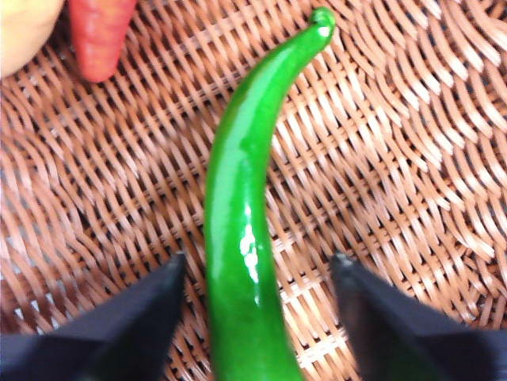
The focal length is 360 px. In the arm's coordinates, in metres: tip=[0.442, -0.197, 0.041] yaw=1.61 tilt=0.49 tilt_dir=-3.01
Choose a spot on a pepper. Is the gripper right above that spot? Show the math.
Pepper: pixel (242, 239)
Spot straight below the gripper: (259, 263)
Gap right in the image ≈ -0.006 m
Gap up in the image ≈ 0.009 m
Image right, in the arm's axes = (cos(yaw), sin(yaw)) = (cos(1.61), sin(1.61)) = (-0.039, 0.999)
Image up, in the arm's axes = (-sin(yaw), cos(yaw)) = (-0.999, -0.039)
Move = gap right × image right + gap up × image up = -0.006 × (-0.039, 0.999) + 0.009 × (-0.999, -0.039) = (-0.009, -0.006) m
Target = tip + move = (0.442, -0.197) + (-0.009, -0.006) = (0.433, -0.203) m
Distance to move = √((-0.009)² + (-0.006)²) = 0.011 m
Lined up (within 0.02 m)? 0.011 < 0.02, so yes
